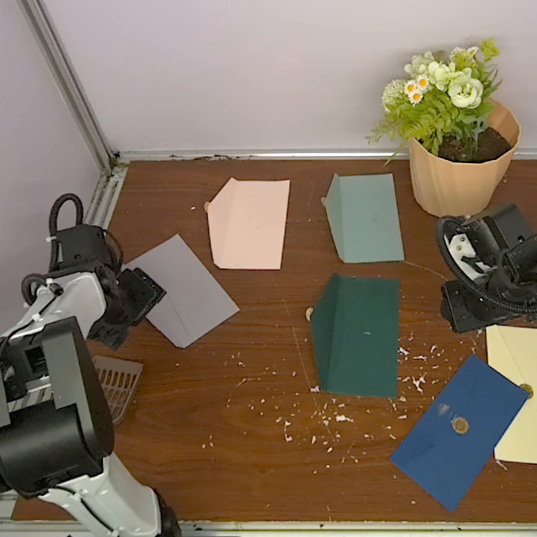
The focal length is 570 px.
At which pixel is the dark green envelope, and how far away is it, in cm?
(356, 318), 99.9 cm
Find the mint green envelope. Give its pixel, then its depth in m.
(364, 210), 1.136 m
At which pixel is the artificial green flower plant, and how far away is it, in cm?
(440, 103), 90.0 cm
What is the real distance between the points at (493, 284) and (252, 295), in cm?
49.7
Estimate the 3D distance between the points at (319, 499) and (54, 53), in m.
0.88
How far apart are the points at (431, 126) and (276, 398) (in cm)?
48.7
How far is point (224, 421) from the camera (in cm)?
88.2
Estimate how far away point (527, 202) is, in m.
1.16
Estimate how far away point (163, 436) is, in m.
0.87
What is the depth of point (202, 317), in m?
0.99
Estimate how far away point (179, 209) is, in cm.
115.7
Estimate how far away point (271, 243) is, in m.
1.10
